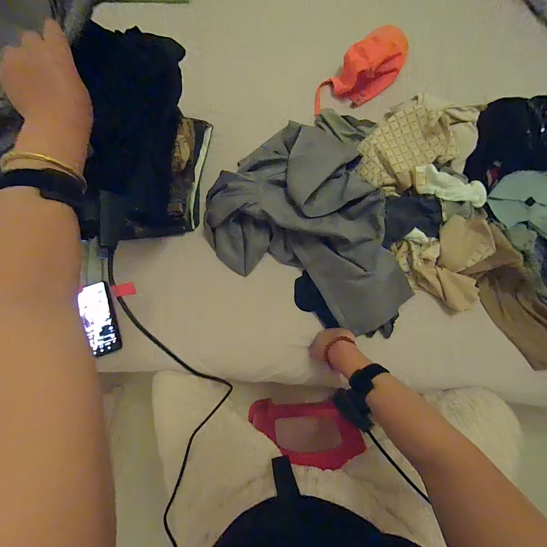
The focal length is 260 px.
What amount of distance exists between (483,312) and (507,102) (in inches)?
19.35

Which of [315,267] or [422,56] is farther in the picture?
[422,56]

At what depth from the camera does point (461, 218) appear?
54.8 cm

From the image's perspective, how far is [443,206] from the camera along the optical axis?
564 millimetres

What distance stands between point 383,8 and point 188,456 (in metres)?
1.638

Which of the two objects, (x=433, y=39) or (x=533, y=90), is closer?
(x=533, y=90)

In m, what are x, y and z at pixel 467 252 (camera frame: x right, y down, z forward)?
(0.414, -0.044, 0.550)

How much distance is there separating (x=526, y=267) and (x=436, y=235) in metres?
0.177

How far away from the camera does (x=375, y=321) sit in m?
0.547

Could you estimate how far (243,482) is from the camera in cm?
44.9

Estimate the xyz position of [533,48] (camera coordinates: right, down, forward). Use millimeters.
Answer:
(794, -686, 785)

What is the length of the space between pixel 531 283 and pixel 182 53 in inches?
33.01

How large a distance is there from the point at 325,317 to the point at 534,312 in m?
0.447

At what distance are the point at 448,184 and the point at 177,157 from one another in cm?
58.3

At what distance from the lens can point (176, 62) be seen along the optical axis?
0.475m

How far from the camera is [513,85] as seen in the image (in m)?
0.878

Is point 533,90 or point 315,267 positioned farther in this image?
point 533,90

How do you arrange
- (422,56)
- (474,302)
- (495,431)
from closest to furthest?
1. (495,431)
2. (474,302)
3. (422,56)

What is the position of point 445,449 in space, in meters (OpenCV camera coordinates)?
(0.204, 0.208, 0.304)

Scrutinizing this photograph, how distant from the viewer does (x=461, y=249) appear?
552mm

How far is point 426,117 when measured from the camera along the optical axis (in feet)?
1.875

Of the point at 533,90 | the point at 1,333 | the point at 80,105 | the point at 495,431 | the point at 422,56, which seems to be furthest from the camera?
the point at 422,56

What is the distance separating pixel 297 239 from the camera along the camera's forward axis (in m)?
0.565
